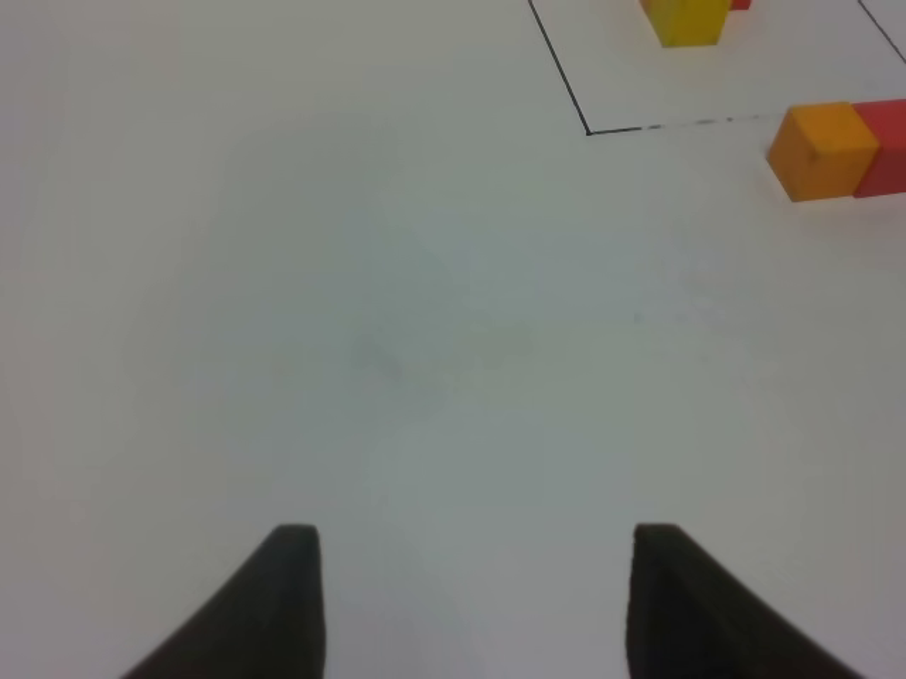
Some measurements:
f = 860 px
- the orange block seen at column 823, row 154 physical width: 63 millimeters
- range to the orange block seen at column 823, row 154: 494 millimeters
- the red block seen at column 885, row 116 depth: 508 millimeters
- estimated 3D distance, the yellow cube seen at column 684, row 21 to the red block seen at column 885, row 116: 158 millimeters
